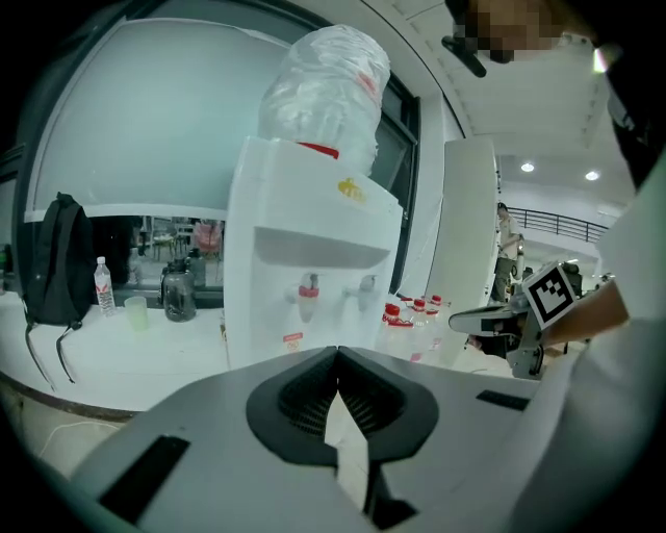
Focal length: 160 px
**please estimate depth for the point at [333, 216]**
The camera is 19.4 cm from the point at [333, 216].

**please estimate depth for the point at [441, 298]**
The camera is 109.6 cm from the point at [441, 298].

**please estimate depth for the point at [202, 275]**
The camera is 69.4 cm from the point at [202, 275].

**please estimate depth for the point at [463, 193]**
The camera is 95.0 cm from the point at [463, 193].

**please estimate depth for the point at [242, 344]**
The camera is 16.2 cm from the point at [242, 344].

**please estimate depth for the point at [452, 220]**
The camera is 103.9 cm from the point at [452, 220].

